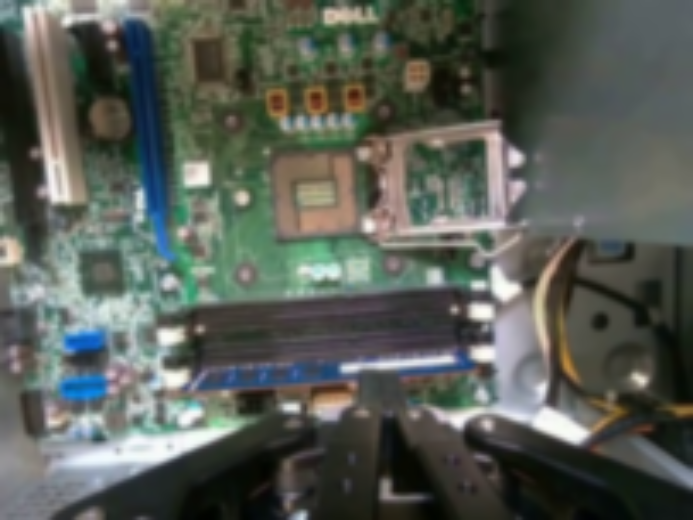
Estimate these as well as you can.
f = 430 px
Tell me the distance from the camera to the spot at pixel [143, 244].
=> 21.3cm
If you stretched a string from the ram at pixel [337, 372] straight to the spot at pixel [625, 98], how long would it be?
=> 15.2cm
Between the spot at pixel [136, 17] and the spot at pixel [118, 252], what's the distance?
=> 11.3cm
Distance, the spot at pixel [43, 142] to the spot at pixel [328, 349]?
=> 16.3cm
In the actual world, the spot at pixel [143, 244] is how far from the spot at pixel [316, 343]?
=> 10.0cm
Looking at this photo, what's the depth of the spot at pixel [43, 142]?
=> 19.2cm
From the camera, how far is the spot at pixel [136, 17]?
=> 20.0cm
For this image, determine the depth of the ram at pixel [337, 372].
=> 20.1cm
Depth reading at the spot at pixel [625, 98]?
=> 12.3cm
